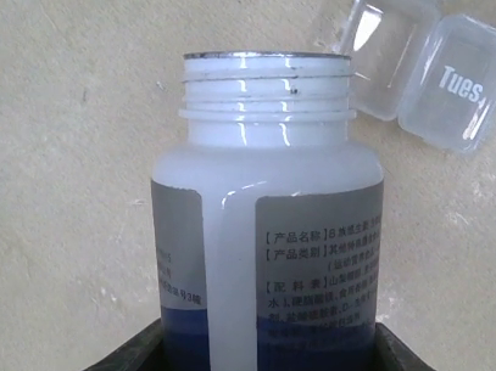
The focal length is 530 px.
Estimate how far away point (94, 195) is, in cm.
20.9
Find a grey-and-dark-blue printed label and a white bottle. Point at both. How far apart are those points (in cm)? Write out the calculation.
Grey-and-dark-blue printed label: pixel (319, 229), depth ≈ 9.8 cm
White bottle: pixel (268, 186), depth ≈ 9.5 cm
Gap across the image ≈ 1.2 cm
Depth gap = 9.8 − 9.5 = 0.3 cm
Total distance = √(gap across the image² + depth gap²) = √(1.2² + 0.3²) = 1.2 cm
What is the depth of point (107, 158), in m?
0.204
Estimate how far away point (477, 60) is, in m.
0.177
